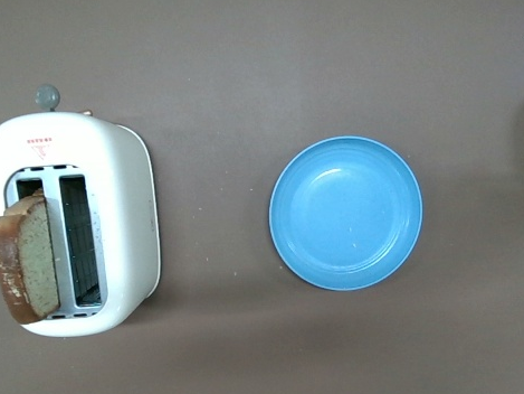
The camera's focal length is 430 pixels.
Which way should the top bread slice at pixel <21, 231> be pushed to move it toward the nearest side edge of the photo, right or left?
left
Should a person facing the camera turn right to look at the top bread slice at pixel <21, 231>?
yes
